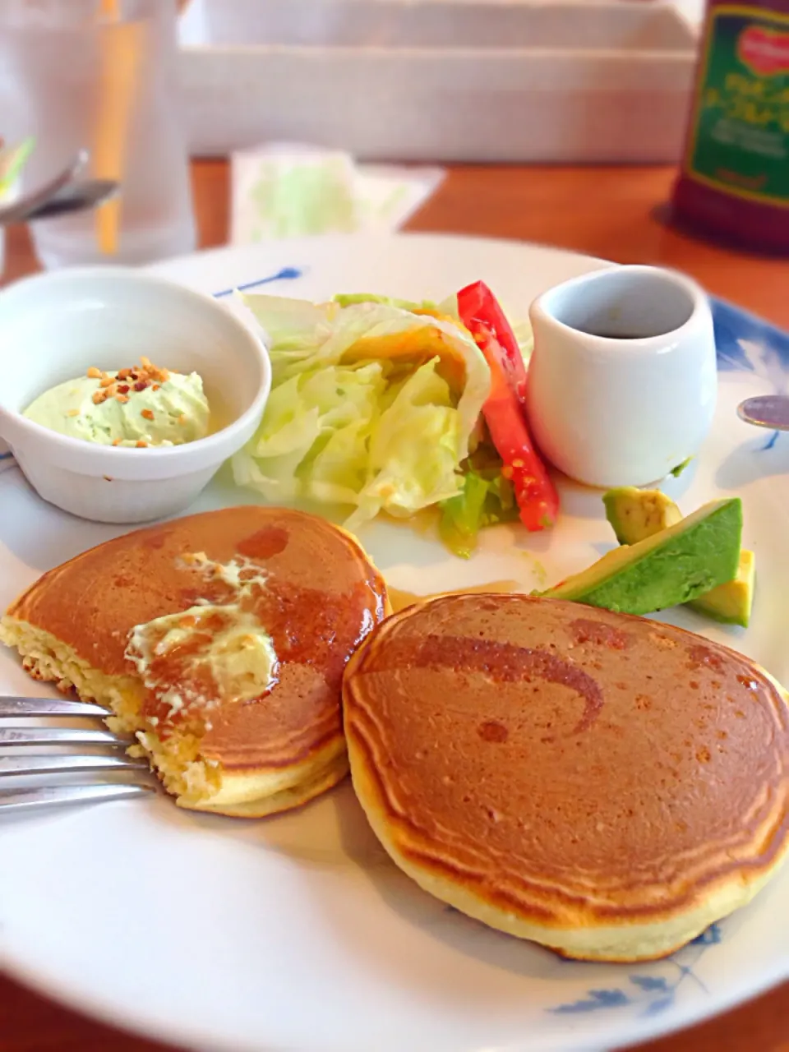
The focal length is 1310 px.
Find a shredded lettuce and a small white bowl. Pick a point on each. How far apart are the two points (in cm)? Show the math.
Shredded lettuce: pixel (363, 408), depth ≈ 39.6 cm
Small white bowl: pixel (620, 376), depth ≈ 36.0 cm
Difference across the image ≈ 7.2 cm
Depth difference = 39.6 - 36.0 = 3.6 cm
Total distance = √(difference across the image² + depth difference²) = √(7.2² + 3.6²) = 8.0 cm
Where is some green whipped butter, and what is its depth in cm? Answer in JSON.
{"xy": [125, 406], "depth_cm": 36.1}
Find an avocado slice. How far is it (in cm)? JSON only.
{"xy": [663, 564], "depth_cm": 33.8}
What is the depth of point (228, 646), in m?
0.317
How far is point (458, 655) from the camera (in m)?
0.313
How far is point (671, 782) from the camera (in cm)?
28.8
